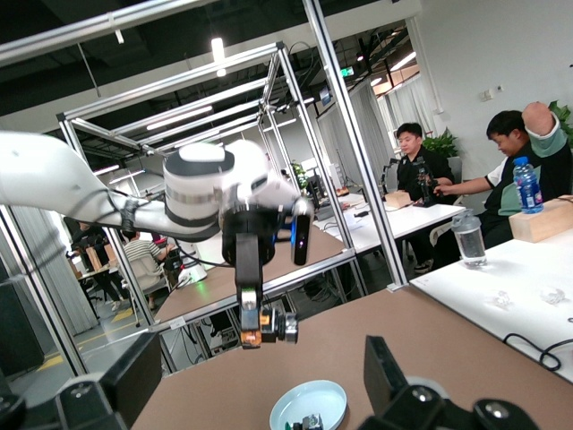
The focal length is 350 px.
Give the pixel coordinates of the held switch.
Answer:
(269, 327)

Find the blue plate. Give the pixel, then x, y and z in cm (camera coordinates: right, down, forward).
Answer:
(309,405), at (4.8, 43.8, 80.0)

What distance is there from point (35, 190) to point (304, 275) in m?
1.489

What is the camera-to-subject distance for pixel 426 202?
2.341 m

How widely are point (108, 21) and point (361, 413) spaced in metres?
1.377

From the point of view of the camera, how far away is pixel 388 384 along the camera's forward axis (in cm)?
11.4

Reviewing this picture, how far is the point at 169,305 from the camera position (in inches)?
81.29

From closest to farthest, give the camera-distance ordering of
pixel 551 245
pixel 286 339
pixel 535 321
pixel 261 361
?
pixel 286 339
pixel 535 321
pixel 261 361
pixel 551 245

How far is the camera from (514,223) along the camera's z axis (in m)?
1.318

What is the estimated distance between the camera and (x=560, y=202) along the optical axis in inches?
50.35

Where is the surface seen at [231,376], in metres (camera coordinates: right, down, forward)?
(-0.176, 0.493, 1.062)

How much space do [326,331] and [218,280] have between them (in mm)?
1252

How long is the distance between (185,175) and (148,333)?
1.244 feet

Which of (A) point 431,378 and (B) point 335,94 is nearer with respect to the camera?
(A) point 431,378

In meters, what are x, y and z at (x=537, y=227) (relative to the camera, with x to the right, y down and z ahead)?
(0.903, 0.038, 1.244)

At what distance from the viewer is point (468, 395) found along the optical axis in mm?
691

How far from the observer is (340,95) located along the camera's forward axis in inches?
46.10

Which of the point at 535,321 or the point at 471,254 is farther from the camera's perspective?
the point at 471,254

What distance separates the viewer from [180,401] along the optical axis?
1018 mm
